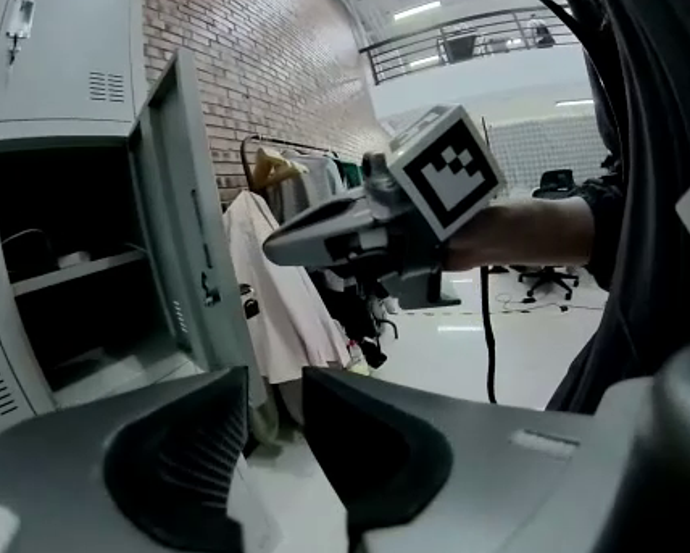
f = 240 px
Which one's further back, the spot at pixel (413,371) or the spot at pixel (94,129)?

the spot at pixel (413,371)

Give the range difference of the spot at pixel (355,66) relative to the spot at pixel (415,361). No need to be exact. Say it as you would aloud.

one hundred twenty-one centimetres

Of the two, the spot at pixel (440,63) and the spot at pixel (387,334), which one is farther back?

the spot at pixel (440,63)

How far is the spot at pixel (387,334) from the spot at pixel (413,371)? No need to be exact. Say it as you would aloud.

forty-six centimetres

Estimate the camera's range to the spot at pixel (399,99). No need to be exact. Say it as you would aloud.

three hundred thirty-eight centimetres

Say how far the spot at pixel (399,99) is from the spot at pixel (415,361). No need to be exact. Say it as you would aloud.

three hundred seventy-five centimetres

